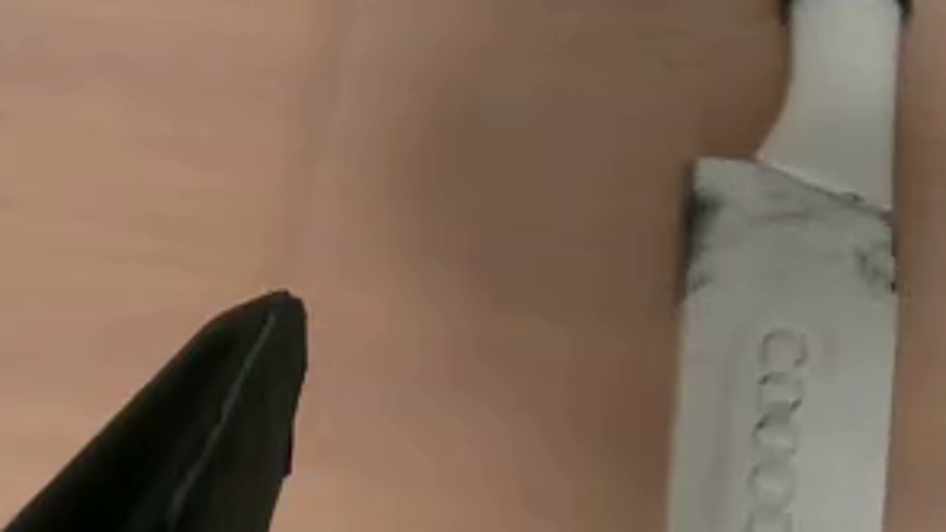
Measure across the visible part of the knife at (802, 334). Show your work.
Physical span ≈ 4.7 cm
Endpoints: (684, 326), (892, 341)
Span in pixels = √((892 - 684)² + (341 - 326)²) = 209 px
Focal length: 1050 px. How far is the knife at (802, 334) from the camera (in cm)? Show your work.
Depth = focal length · physical span / span in pixels = 1050 · 4.7 / 209 = 23.6 cm
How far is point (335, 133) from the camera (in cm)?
25.6
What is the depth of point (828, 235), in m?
0.24
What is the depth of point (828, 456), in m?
0.23
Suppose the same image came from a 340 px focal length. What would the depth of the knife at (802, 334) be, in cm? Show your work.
Depth = focal length · physical span / span in pixels = 340 · 4.7 / 209 = 7.6 cm
